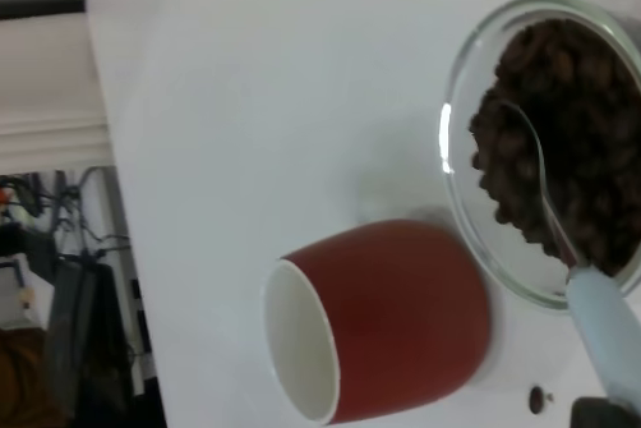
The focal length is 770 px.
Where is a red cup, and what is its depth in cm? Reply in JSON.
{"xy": [377, 309], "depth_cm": 33.8}
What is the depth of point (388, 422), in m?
0.482
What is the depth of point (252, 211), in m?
0.596
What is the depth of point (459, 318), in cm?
35.7
